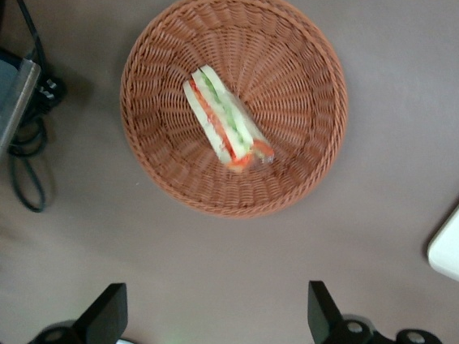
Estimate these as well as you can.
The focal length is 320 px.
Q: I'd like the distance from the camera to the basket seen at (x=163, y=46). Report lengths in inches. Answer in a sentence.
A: The distance between the lens and the basket seen at (x=163, y=46) is 15.8 inches.
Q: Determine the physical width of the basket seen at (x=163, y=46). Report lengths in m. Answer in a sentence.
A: Measured across, the basket seen at (x=163, y=46) comes to 0.287 meters.
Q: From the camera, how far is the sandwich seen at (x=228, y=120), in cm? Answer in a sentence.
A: In this image, the depth of the sandwich seen at (x=228, y=120) is roughly 36.6 centimeters.
